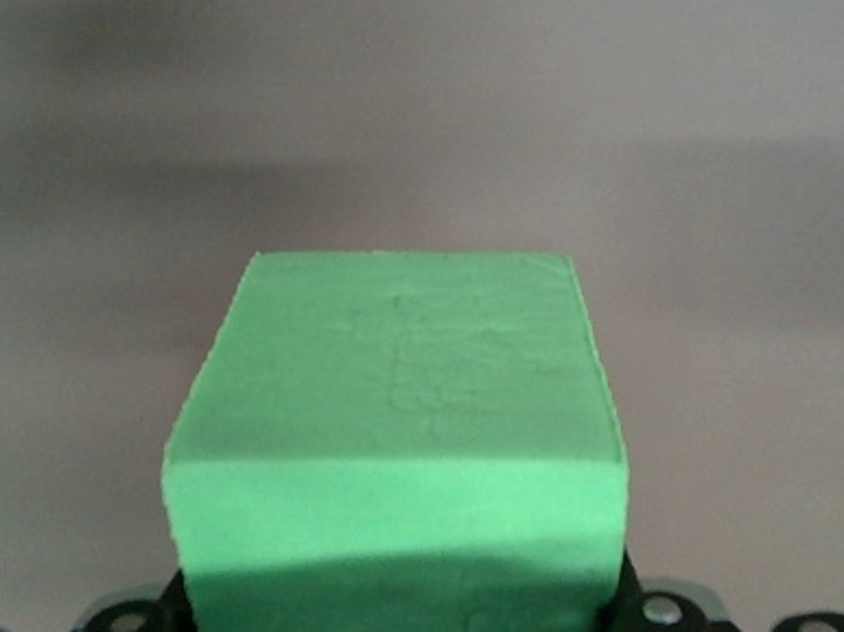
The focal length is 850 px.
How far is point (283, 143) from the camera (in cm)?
30.6
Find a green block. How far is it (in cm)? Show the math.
Location: (396, 471)
Edges: (165, 495), (624, 495)
Size in the image = 624 − 165 = 459 px
Physical size ≈ 5.5 cm
Distance = focal length × physical size / size in the image = 850 × 5.5 / 459 = 10.2 cm
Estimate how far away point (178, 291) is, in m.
0.332
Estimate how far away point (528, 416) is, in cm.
10.7
